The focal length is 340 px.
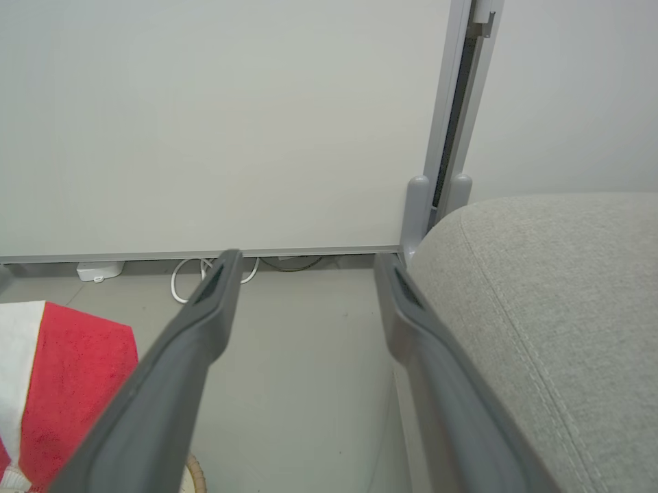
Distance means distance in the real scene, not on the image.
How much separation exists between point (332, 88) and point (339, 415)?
0.517 m

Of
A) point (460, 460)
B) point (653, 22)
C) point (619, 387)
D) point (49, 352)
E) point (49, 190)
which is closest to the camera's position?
point (460, 460)

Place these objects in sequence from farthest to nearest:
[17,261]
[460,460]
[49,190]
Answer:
[17,261] > [49,190] > [460,460]

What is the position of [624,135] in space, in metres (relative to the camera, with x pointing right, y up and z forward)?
(0.529, 0.199, 0.601)

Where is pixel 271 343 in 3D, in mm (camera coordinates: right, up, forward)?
(-110, -182, 620)

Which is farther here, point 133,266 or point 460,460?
point 133,266

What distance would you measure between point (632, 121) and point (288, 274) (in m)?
0.715

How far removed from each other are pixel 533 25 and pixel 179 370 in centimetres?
65.0

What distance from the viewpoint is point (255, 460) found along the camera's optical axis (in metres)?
0.460

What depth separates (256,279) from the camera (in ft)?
2.493

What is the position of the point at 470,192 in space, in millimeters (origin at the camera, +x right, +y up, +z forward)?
(275, 105, 667)

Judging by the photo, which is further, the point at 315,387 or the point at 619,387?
the point at 315,387

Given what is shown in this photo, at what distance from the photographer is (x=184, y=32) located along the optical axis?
18.69 inches

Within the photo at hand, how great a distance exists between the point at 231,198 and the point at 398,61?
377 millimetres

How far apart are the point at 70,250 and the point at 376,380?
0.699 meters

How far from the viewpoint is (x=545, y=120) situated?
585mm

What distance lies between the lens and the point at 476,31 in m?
0.504

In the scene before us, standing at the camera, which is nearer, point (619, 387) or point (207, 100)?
point (619, 387)

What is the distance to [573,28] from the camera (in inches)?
19.63

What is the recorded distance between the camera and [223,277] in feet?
0.302

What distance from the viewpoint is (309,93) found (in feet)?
1.764

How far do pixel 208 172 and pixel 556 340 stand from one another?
577 millimetres

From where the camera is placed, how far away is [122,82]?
20.00 inches
